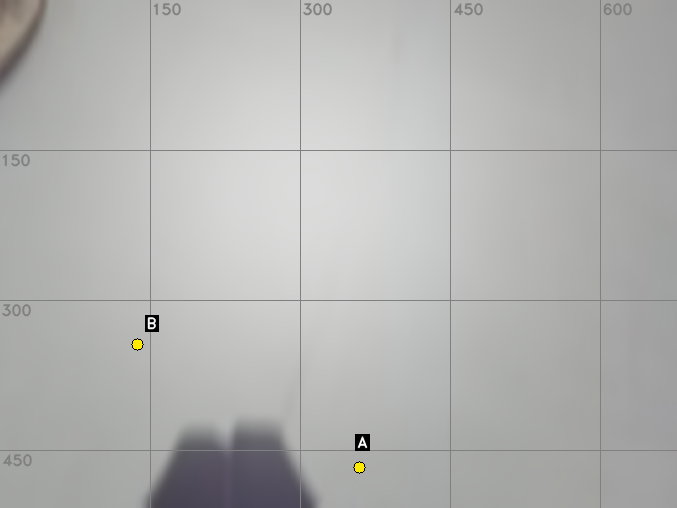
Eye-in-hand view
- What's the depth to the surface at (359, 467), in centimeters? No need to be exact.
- 31cm or so.
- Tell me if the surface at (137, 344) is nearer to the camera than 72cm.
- Yes.
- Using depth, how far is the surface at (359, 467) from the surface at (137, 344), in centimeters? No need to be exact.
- It's about 8cm.
